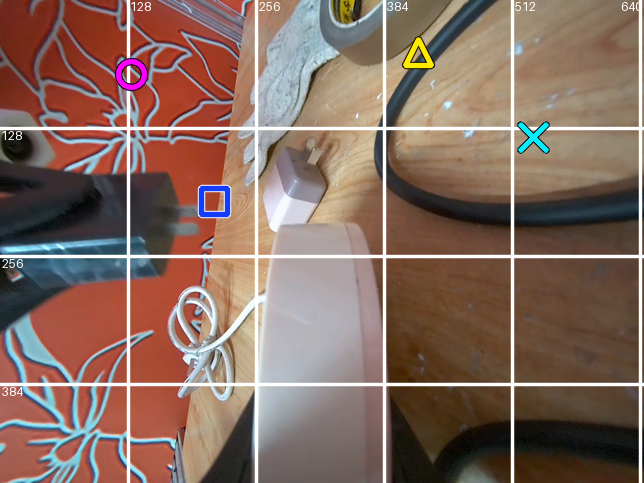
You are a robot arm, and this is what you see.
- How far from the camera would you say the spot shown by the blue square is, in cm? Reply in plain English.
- That's 53.4 cm.
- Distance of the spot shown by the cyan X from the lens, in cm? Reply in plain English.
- Roughly 8.8 cm.
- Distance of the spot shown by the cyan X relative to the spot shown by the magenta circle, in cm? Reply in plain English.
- Close to 59.0 cm.
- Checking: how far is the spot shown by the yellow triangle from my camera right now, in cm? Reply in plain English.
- Depth: 13.4 cm.
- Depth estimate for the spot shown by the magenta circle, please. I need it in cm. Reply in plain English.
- 45.7 cm.
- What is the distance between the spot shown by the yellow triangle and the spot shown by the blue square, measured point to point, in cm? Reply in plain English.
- Close to 47.8 cm.
